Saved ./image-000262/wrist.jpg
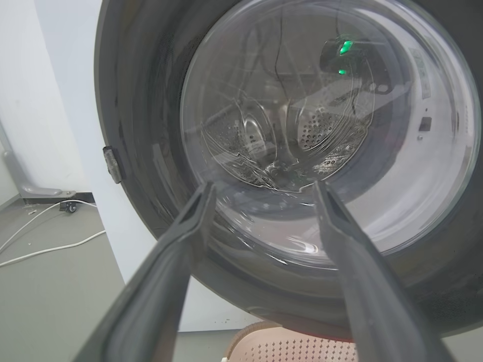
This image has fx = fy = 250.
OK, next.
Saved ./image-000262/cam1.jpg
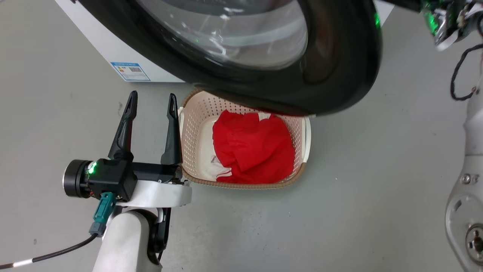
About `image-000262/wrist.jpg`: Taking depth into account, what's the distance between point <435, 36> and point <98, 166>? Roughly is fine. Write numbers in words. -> Forty-five centimetres.
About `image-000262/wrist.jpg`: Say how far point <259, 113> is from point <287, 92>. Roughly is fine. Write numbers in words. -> Five centimetres.
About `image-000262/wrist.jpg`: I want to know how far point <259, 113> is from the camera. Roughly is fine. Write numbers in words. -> Thirty-seven centimetres.
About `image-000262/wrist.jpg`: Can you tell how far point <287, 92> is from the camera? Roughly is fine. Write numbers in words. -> Thirty-five centimetres.
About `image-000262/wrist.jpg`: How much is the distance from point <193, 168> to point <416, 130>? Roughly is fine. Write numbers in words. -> Thirty-four centimetres.
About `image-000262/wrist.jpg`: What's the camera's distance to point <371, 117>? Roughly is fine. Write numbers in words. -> Thirty-five centimetres.
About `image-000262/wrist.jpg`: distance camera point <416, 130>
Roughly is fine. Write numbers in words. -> Thirty-four centimetres.
